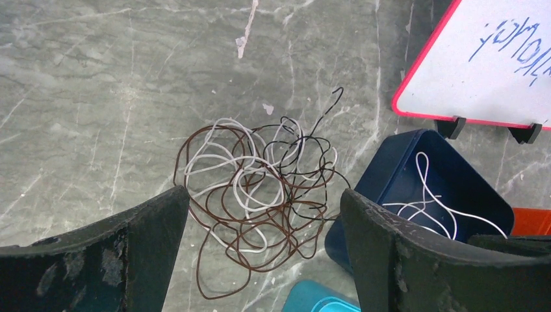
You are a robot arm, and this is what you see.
The camera depth at point [206, 213] is twenty-seven centimetres.
In this image, point [416, 209] is behind point [24, 40] by roughly twelve centimetres.
The range from the camera to point [148, 189] is twenty-seven centimetres.
